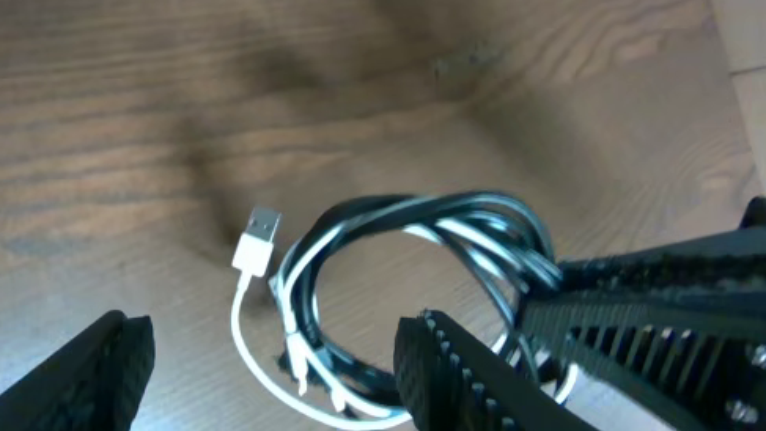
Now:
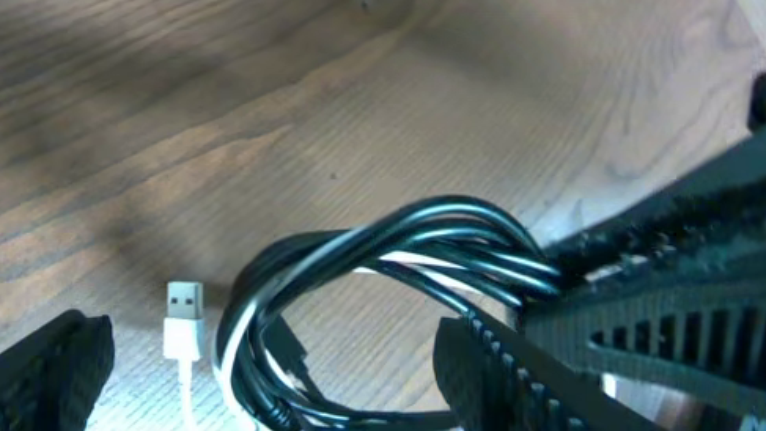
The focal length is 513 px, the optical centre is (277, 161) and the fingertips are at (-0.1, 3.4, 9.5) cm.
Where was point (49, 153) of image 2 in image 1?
[159, 112]
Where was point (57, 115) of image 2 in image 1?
[173, 84]
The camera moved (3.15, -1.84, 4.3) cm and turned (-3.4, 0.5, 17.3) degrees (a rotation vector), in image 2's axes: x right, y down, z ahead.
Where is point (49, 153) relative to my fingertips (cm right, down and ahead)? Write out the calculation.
Same point in image 1: (159, 112)
Lens distortion: small
Corrected for the turn = (159, 112) rotated by (3.4, -0.5, -17.3) degrees = (140, 120)
Shift in x = 140 - 49 = 91 px
Pixels from centre = 140 - 277 = -137 px
Depth = (focal length * move right - pixels from centre * move ahead) / shift = (513 * 3.15 - (-137) * 4.3) / 91 = (1615.95 - (-589.1)) / 91 = 2205.05 / 91 = 24.2 cm
Right of the camera = (x - centre x) * depth / focal length = (49 - 277) * 24.2 / 513 = -10.8 cm
Down from the camera = (y - centre y) * depth / focal length = (153 - 161) * 24.2 / 513 = -0.4 cm
Offset = (right, down, depth) - fingertips = (-10.8, -0.4, 24.2) - (-0.1, 3.4, 9.5) = (-10.7, -3.8, 14.7) cm
Between the fingers? no
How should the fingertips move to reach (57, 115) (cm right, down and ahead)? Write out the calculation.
Same point in image 1: (173, 84)
Lens distortion: small
Corrected for the turn = (173, 84) rotated by (3.4, -0.5, -17.3) degrees = (144, 88)
Shift in x = 144 - 57 = 87 px
Pixels from centre = 144 - 277 = -133 px
Depth = (focal length * move right - pixels from centre * move ahead) / shift = (513 * 3.15 - (-133) * 4.3) / 87 = (1615.95 - (-571.9)) / 87 = 2187.85 / 87 = 25.1 cm
Right of the camera = (x - centre x) * depth / focal length = (57 - 277) * 25.1 / 513 = -10.8 cm
Down from the camera = (y - centre y) * depth / focal length = (115 - 161) * 25.1 / 513 = -2.3 cm
Offset = (right, down, depth) - fingertips = (-10.8, -2.3, 25.1) - (-0.1, 3.4, 9.5) = (-10.7, -5.7, 15.6) cm
Between the fingers? no
